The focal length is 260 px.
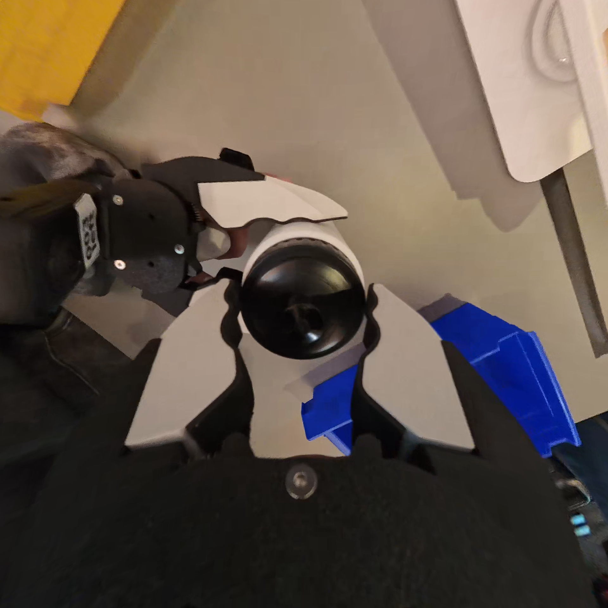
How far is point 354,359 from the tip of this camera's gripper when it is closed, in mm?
281

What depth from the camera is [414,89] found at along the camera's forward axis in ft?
0.827

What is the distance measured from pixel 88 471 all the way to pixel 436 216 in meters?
0.351

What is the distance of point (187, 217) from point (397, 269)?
26.2 centimetres

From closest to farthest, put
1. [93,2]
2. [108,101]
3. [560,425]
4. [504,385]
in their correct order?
[93,2], [108,101], [560,425], [504,385]

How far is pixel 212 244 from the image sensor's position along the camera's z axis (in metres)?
0.190

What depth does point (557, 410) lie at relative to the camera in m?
0.317

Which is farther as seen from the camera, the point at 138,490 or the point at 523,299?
the point at 523,299

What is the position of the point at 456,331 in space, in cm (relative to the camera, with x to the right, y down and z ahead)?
(19.2, 3.4, 32.1)

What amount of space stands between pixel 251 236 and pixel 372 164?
16.3 cm

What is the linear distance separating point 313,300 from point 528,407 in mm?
439

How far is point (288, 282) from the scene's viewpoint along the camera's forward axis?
12.3cm

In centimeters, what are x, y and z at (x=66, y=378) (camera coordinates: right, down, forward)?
(-37.7, 11.8, 40.4)

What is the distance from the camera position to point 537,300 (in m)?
0.351

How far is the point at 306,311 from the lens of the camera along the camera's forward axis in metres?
0.126

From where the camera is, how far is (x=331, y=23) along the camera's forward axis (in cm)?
23.1

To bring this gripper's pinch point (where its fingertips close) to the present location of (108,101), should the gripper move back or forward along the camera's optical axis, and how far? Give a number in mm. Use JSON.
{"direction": "forward", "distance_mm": 113}

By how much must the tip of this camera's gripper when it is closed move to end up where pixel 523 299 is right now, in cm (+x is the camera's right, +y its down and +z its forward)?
(30.1, 0.4, 20.7)

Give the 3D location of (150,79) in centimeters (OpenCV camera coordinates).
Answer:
(-15.0, -21.9, 24.9)

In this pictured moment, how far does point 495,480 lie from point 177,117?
1.158 ft

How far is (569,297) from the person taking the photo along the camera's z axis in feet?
1.144

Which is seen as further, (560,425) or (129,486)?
(560,425)

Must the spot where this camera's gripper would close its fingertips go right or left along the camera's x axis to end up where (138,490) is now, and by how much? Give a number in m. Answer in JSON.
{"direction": "left", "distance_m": 0.032}

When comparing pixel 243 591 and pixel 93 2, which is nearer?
pixel 243 591

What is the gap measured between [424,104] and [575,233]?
0.807ft

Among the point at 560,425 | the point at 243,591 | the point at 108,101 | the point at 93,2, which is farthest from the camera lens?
the point at 560,425

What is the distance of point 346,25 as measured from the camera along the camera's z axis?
23.2cm
